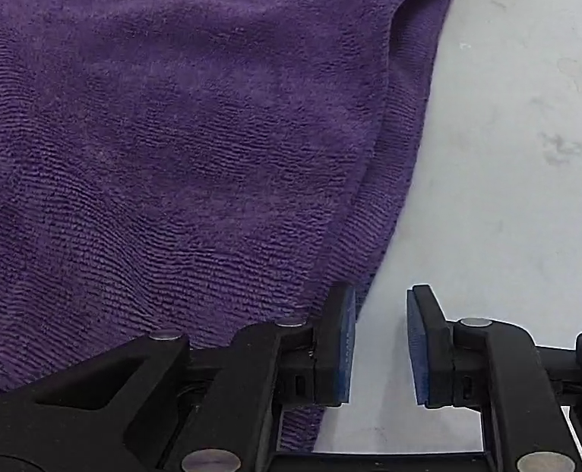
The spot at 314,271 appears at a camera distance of 18 cm.
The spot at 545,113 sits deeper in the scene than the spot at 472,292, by 4 cm.
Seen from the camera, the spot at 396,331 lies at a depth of 17 cm.
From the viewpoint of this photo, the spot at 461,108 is 22 cm away.
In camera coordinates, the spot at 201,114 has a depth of 21 cm.
